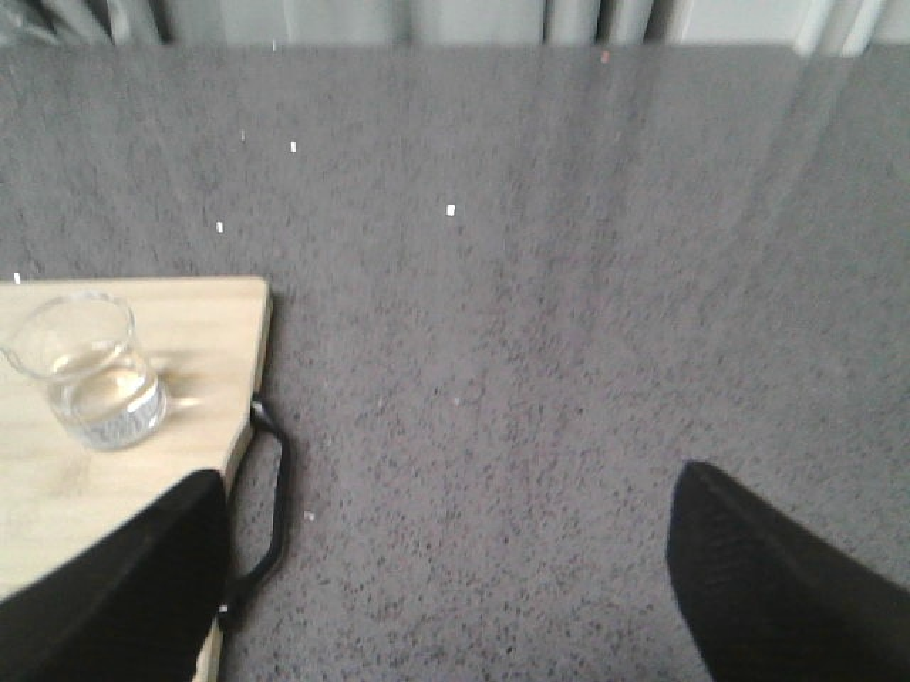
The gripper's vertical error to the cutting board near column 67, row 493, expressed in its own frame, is 11 centimetres down.
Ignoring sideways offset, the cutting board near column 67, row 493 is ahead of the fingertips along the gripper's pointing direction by 17 centimetres.
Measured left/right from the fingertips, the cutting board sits 17 centimetres to the left.
